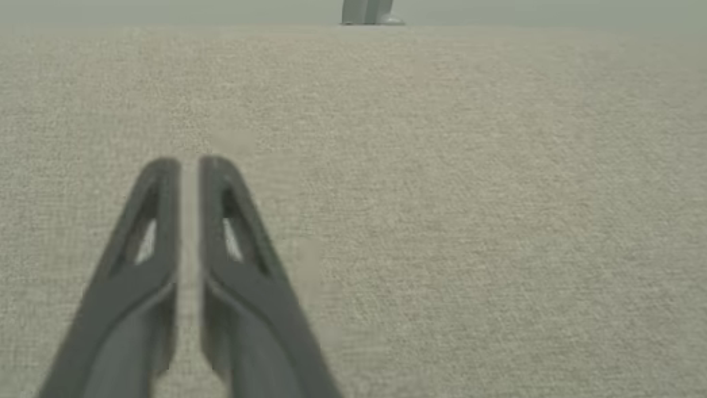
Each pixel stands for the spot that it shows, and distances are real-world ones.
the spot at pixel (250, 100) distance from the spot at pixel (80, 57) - 0.13 meters
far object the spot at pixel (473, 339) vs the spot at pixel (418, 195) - The spot at pixel (418, 195)
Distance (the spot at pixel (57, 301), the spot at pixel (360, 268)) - 0.13 meters
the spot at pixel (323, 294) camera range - 0.29 meters
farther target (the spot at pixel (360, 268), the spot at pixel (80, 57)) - The spot at pixel (80, 57)
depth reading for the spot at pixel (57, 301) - 0.25 meters
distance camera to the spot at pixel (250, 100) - 0.39 meters
